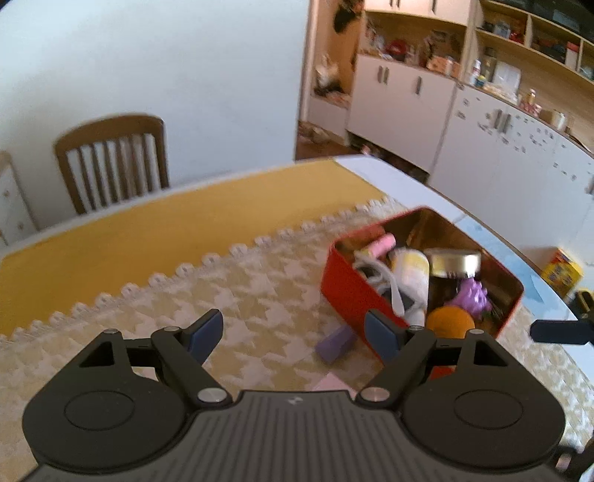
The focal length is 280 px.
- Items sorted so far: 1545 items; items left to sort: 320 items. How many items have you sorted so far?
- 1545 items
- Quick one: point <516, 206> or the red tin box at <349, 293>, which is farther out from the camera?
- Point <516, 206> lies farther out.
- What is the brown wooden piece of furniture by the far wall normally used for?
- Sitting on
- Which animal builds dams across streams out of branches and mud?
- Beavers build dams across streams out of branches and mud.
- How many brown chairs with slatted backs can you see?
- There is one brown chair with a slatted back.
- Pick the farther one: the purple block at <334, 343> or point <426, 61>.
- Point <426, 61> is farther.
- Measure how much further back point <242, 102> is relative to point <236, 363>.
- Roughly 82.5 cm farther from the camera.
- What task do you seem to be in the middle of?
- Sorting small items with a box
